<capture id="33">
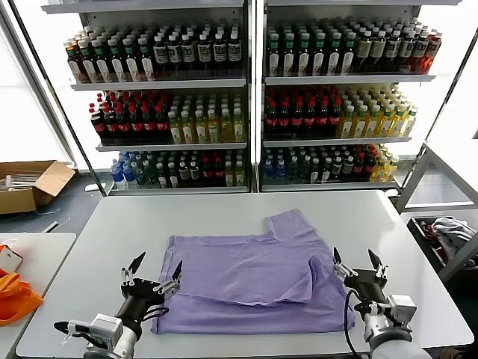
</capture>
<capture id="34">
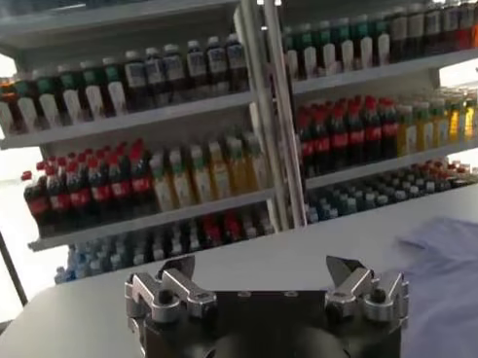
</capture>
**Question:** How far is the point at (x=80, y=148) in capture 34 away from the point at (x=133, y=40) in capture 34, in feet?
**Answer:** 1.7

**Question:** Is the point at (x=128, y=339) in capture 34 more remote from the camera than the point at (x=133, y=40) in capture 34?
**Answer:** No.

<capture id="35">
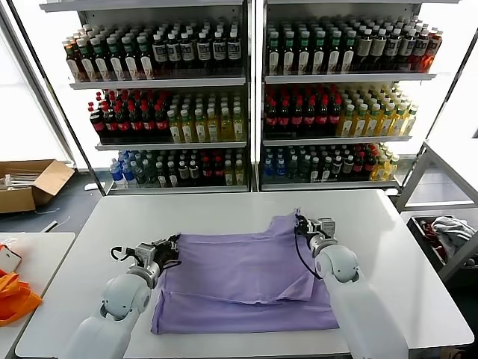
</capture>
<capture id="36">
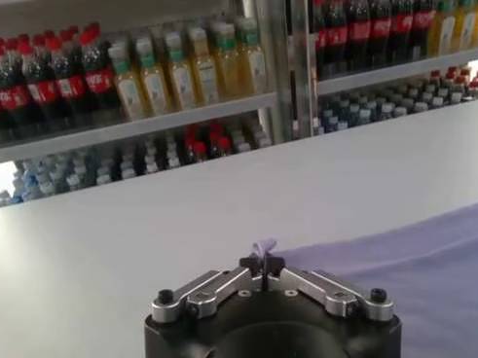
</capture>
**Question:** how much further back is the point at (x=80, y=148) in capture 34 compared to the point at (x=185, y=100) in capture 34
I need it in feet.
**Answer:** 0.8

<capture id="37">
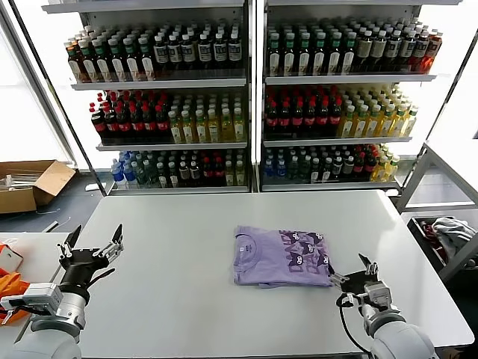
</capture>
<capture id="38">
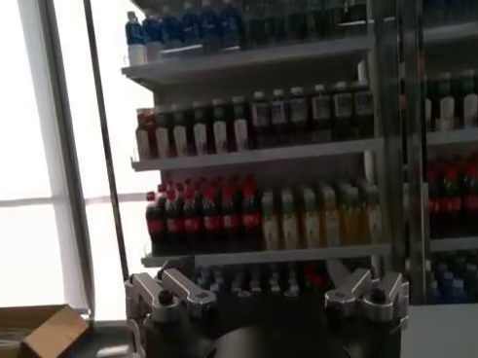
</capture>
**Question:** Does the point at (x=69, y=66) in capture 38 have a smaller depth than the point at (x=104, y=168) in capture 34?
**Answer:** No.

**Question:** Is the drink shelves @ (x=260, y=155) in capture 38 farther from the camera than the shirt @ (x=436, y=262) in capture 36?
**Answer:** Yes.

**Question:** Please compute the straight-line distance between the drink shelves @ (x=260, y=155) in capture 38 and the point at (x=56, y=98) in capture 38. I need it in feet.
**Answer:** 4.5

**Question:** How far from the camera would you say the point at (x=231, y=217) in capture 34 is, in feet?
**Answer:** 4.4

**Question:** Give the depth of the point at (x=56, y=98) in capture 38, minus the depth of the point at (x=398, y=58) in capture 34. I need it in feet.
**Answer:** 2.0

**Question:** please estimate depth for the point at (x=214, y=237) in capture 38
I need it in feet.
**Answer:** 3.9

